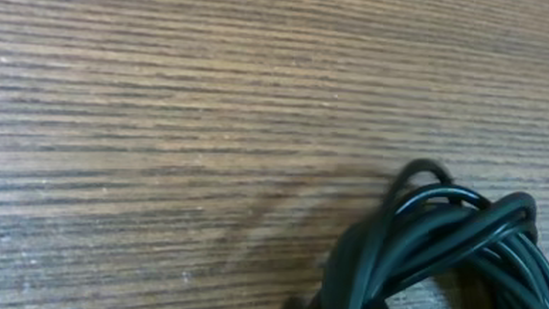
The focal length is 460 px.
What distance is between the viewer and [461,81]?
5.68 inches

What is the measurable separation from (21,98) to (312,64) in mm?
72

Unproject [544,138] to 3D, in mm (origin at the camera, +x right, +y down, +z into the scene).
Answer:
(93, -6, 148)

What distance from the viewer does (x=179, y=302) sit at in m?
0.109

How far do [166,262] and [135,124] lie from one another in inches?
1.34

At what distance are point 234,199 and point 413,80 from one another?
6.7 cm

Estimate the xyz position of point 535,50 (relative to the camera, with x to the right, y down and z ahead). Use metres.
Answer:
(0.095, -0.038, 0.156)

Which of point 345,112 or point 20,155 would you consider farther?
point 345,112

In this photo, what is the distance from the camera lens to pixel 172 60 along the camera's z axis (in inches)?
4.80

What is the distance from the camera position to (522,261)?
0.120 meters

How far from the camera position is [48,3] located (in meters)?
0.118

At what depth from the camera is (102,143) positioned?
113 mm

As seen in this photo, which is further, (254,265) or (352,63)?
(352,63)

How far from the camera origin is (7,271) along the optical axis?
0.103 m

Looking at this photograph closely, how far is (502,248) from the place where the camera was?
0.117 metres

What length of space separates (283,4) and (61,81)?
6.1 cm

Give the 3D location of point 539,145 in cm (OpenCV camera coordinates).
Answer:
(9.1, -0.3, 14.7)

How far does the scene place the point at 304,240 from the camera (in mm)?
119

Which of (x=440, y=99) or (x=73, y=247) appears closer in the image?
(x=73, y=247)

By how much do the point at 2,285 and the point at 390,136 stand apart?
10.0cm

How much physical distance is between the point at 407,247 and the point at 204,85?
0.065 meters
